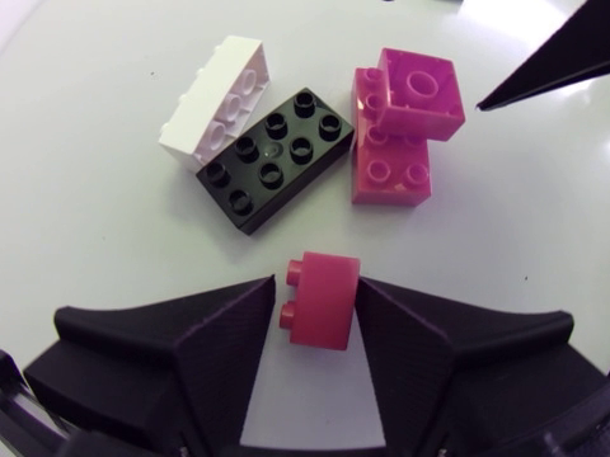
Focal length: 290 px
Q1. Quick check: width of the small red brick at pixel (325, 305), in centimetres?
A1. 1.9 centimeters

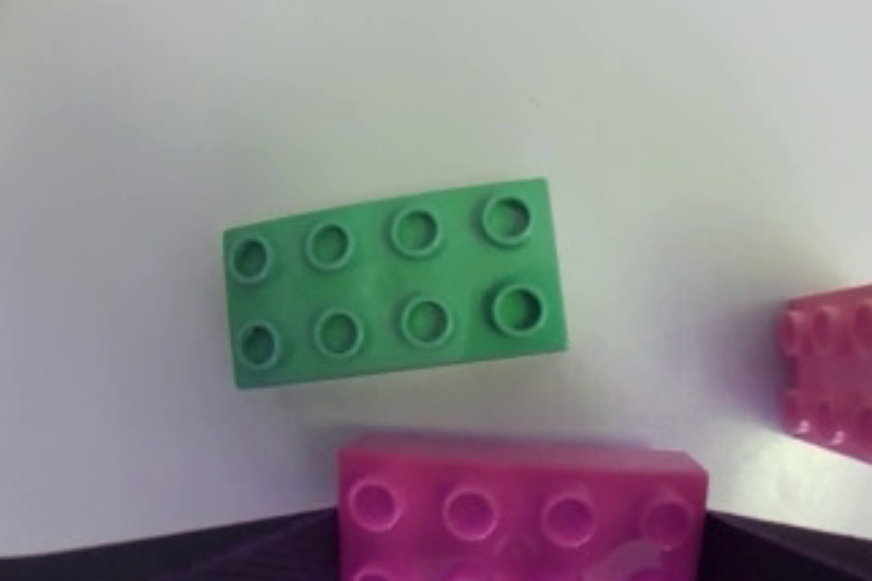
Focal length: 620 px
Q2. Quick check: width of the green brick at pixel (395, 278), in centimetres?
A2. 3.1 centimeters

